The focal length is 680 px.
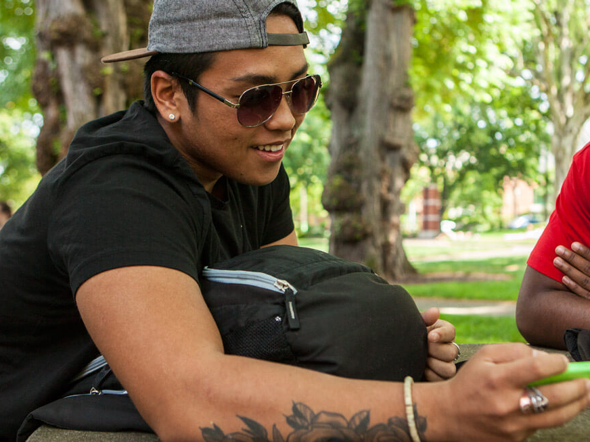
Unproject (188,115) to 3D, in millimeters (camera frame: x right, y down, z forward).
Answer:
(-313, -315, 2080)

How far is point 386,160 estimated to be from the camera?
11572mm

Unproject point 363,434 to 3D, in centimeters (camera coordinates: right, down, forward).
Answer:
(14, 43, 138)

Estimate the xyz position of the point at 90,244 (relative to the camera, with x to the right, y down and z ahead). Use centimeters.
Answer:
(-45, 5, 158)

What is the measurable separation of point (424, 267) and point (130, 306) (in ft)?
49.5

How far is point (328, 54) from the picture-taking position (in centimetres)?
1542

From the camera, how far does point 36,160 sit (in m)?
8.22

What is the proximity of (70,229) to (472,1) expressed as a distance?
12.0 meters

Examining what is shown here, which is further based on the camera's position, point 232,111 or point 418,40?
point 418,40

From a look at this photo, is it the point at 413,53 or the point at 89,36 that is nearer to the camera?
the point at 89,36

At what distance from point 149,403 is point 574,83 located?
876 inches

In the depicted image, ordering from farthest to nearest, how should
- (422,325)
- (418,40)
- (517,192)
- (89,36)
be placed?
1. (517,192)
2. (418,40)
3. (89,36)
4. (422,325)

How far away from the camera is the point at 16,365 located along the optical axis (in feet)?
6.45

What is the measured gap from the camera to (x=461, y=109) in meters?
27.4

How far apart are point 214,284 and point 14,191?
4961 centimetres

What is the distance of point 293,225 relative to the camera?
117 inches

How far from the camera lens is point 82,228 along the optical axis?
1.61m

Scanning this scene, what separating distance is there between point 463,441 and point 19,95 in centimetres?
1455

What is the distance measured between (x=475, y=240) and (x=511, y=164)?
4.72 metres

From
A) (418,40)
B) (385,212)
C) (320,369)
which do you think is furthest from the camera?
(418,40)

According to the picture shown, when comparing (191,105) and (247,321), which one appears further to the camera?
(191,105)

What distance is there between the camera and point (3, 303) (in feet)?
6.26

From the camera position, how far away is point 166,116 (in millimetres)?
2101
